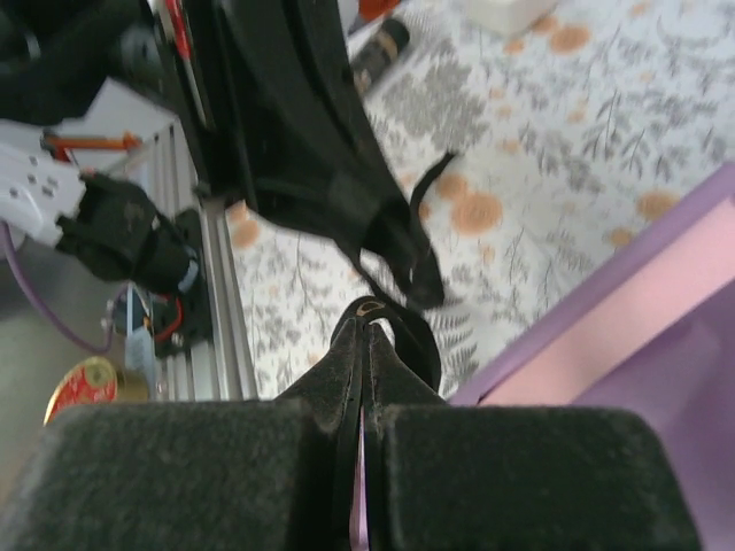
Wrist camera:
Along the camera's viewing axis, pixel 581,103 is 419 mm out.
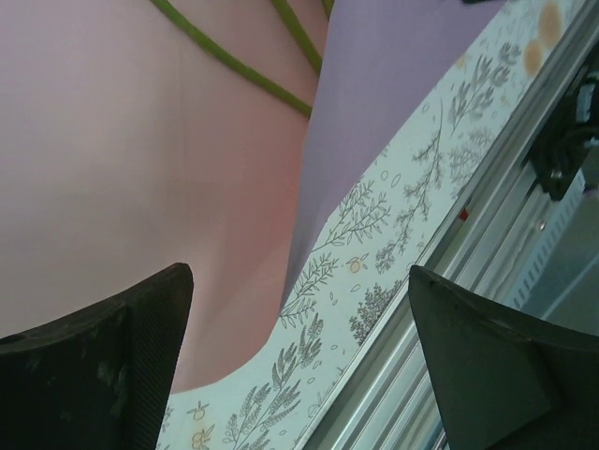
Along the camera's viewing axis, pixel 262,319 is 204 mm out.
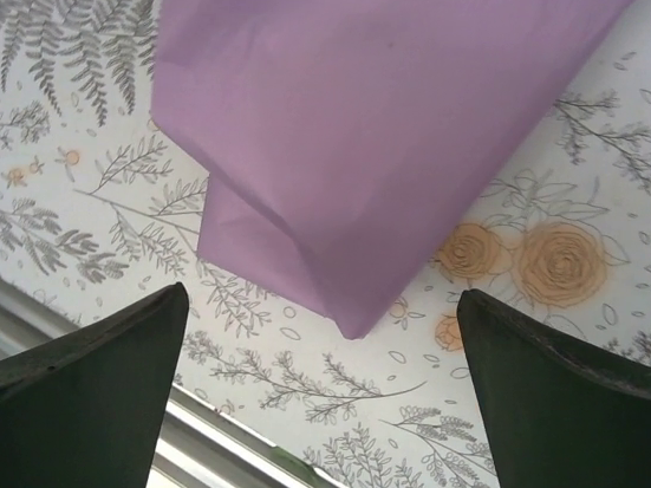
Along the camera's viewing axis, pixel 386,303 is 214 mm out.
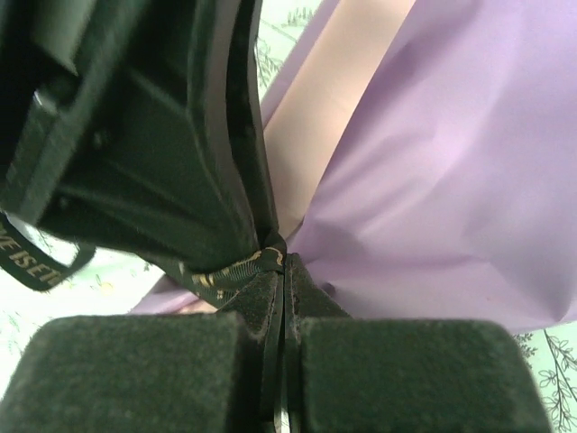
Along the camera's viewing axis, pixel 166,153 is 90 mm out.
